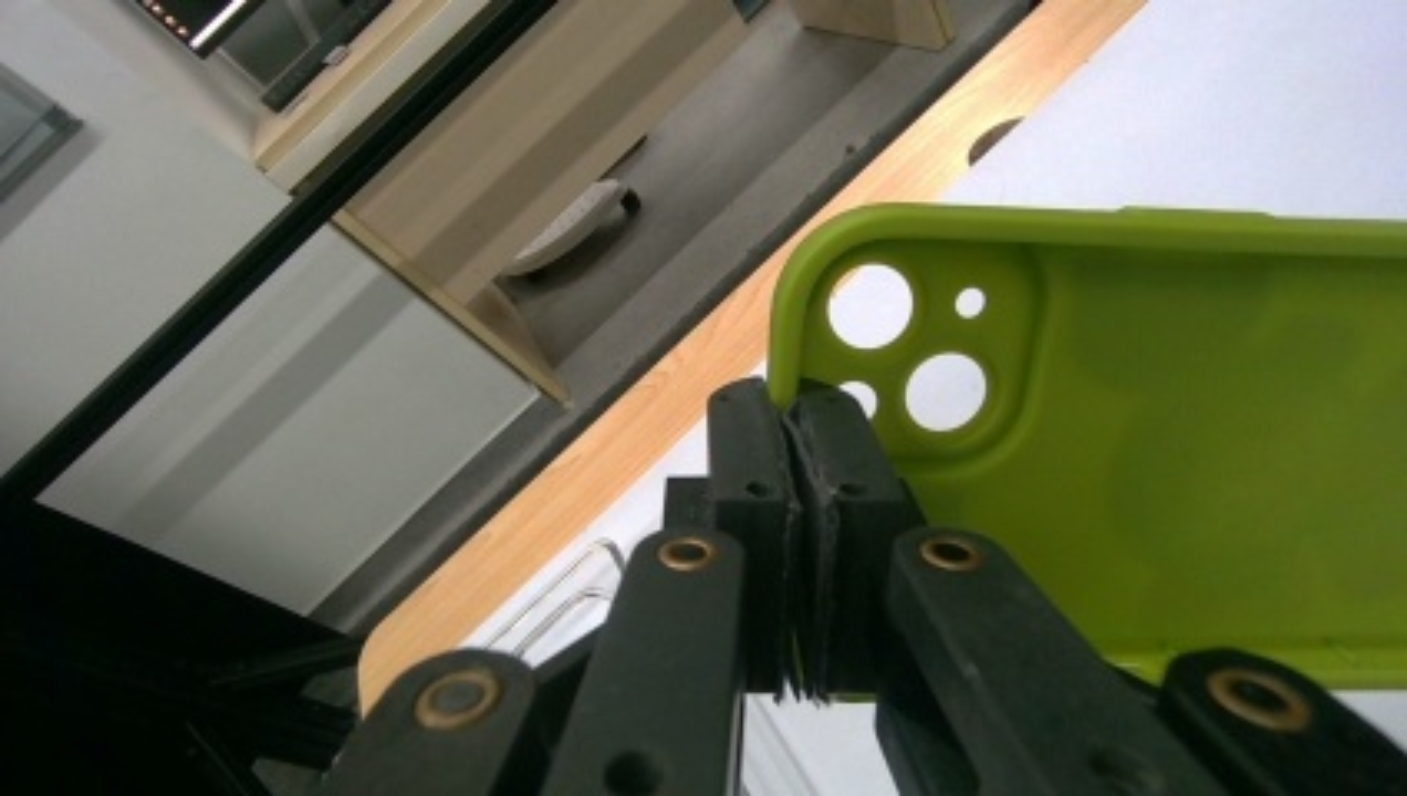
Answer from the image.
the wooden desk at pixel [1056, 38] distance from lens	18.4 inches
